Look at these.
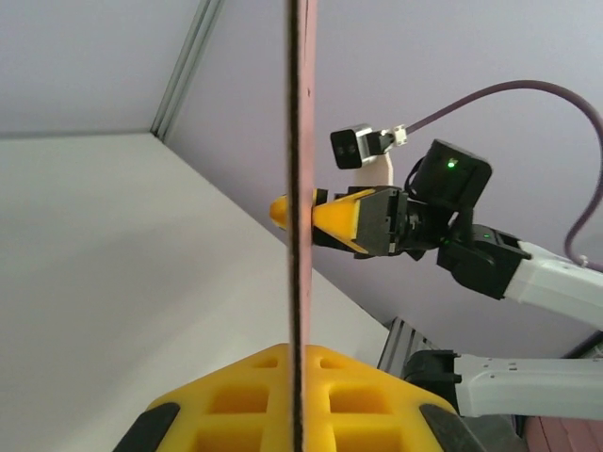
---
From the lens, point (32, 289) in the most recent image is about 422mm away.
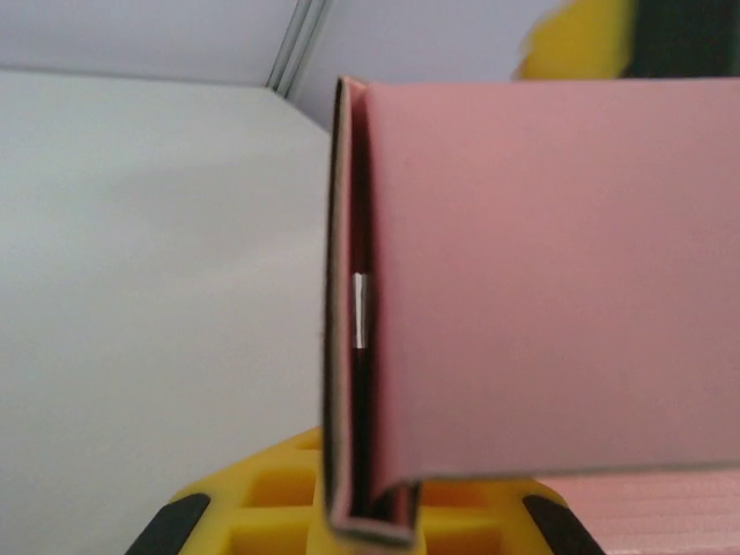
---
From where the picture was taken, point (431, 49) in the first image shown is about 640mm away.
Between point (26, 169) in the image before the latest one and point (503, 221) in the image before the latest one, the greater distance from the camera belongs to point (503, 221) in the image before the latest one.
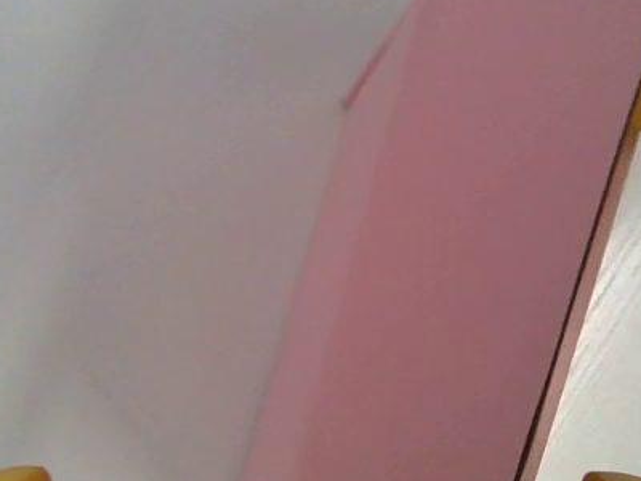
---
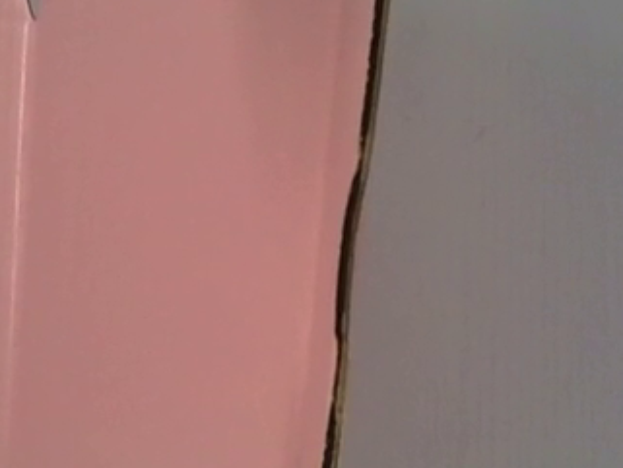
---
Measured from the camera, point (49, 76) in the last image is 235mm away.
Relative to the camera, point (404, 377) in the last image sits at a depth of 265mm.
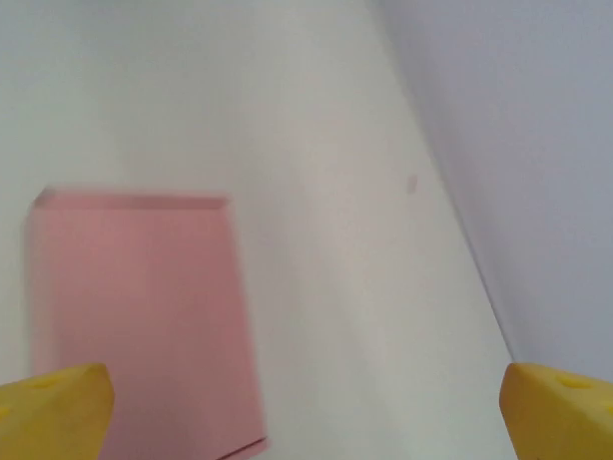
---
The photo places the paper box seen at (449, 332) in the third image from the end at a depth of 90mm.
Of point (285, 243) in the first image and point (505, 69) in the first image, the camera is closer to point (505, 69) in the first image.
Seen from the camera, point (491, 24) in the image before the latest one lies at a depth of 287mm.
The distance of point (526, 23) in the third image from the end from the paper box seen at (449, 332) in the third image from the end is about 47mm.
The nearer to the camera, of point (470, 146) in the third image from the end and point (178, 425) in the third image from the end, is point (470, 146) in the third image from the end.
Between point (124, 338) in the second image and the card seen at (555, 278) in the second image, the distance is 256mm.
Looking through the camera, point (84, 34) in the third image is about 193mm away.
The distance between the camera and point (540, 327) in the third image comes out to 78mm.
